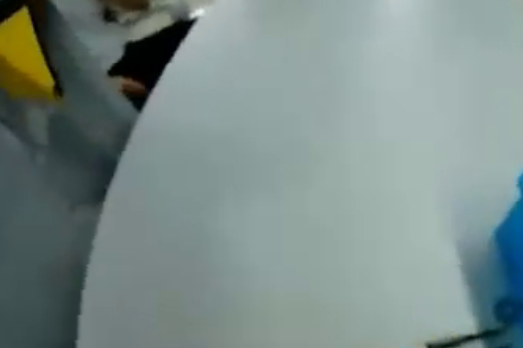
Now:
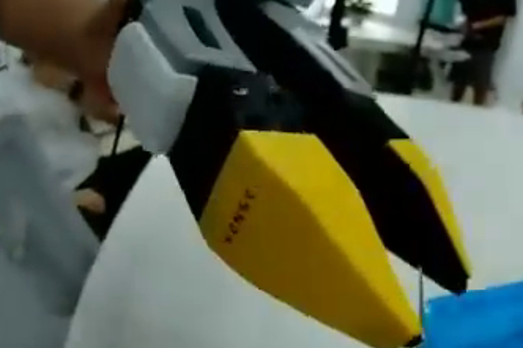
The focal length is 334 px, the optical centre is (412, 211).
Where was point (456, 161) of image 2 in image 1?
[520, 46]
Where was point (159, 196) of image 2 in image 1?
[203, 63]
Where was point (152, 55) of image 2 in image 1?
moved
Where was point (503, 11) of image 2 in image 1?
out of view
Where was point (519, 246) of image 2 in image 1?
out of view
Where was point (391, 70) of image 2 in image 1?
out of view
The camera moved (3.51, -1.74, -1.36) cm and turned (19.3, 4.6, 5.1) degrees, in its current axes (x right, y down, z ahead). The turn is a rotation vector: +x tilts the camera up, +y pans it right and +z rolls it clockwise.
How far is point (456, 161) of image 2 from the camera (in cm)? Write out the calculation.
Match in image 1: (520, 46)
Lens distortion: too large to triangulate
Estimated depth ≈ 48.0 cm
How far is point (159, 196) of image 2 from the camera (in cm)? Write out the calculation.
Match in image 1: (203, 63)
Lens distortion: too large to triangulate
Estimated depth ≈ 27.1 cm
